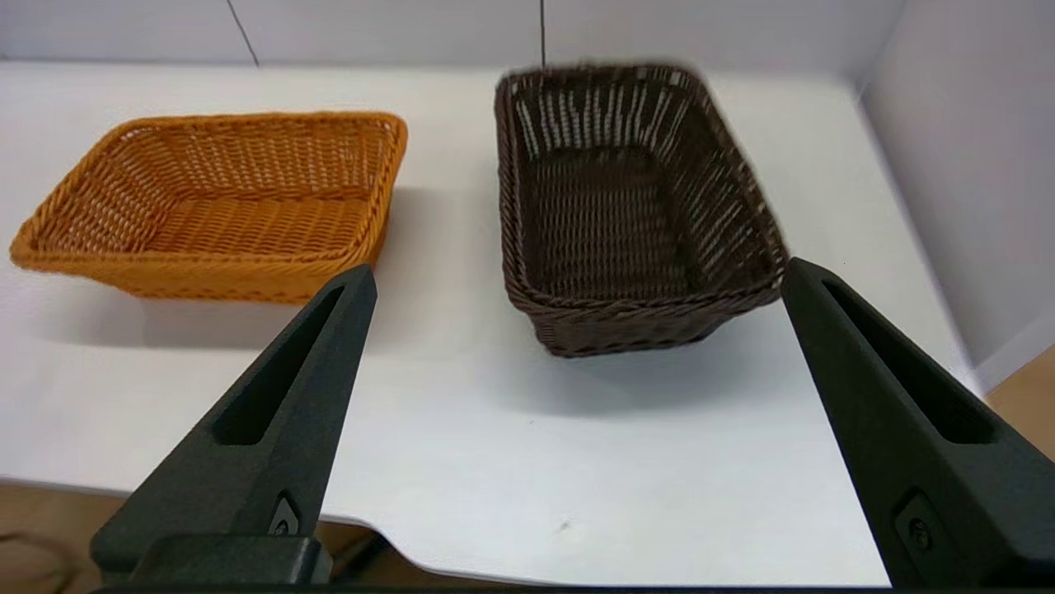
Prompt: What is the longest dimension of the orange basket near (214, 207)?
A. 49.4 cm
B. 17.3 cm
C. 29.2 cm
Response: C

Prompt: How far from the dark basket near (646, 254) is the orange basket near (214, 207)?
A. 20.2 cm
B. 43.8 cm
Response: B

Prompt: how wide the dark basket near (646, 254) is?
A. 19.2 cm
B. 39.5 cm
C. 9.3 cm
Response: A

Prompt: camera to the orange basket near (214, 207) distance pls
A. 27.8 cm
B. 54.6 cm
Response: B

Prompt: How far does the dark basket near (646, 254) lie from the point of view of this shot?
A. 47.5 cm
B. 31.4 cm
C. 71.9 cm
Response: A

